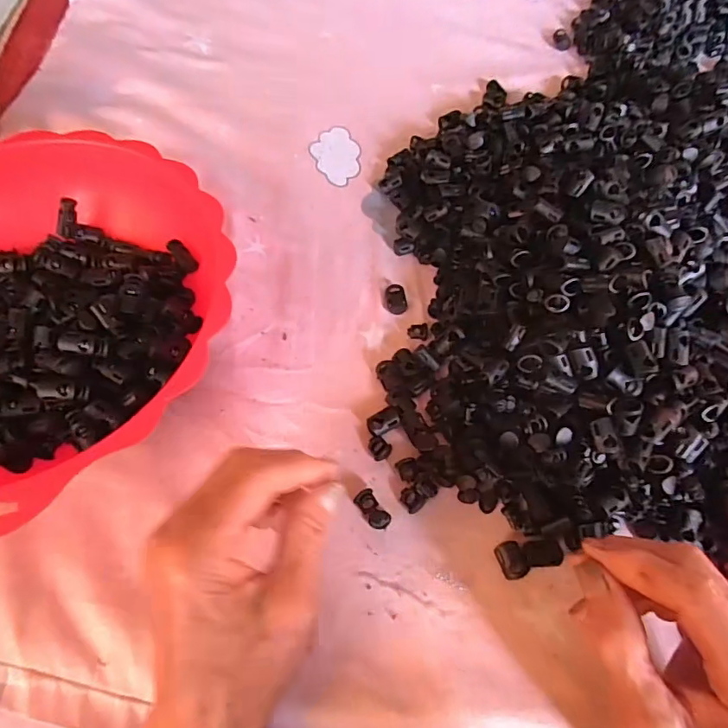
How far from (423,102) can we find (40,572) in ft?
1.514

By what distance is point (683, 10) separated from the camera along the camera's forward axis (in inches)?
18.77

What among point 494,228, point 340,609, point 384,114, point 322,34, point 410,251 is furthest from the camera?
point 322,34

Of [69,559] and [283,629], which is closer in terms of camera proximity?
[283,629]

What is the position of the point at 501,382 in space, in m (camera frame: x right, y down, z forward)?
(0.084, 0.011, 0.304)

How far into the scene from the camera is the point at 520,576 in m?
0.273

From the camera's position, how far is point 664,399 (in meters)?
0.281

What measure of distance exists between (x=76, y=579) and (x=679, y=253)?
1.313 ft

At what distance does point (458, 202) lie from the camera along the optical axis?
366mm

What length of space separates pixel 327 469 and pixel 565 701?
17.1 centimetres

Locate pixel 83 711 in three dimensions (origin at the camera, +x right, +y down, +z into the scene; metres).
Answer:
(-0.145, 0.179, 0.256)

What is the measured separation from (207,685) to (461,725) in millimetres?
136

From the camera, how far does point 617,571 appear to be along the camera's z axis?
0.214m

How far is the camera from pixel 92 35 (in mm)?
487

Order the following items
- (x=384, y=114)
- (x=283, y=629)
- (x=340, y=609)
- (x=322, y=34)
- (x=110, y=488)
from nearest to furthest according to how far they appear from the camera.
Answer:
(x=283, y=629) < (x=340, y=609) < (x=110, y=488) < (x=384, y=114) < (x=322, y=34)

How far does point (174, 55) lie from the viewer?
0.481 m

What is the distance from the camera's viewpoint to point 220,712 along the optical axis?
0.607 feet

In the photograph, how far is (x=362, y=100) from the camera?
1.495 ft

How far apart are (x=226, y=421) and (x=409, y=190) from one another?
0.228 metres

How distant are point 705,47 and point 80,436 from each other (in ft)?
2.058

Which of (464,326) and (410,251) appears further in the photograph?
(410,251)

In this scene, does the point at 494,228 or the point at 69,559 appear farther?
the point at 494,228

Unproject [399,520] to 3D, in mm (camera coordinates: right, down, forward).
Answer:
(20, 91, 290)
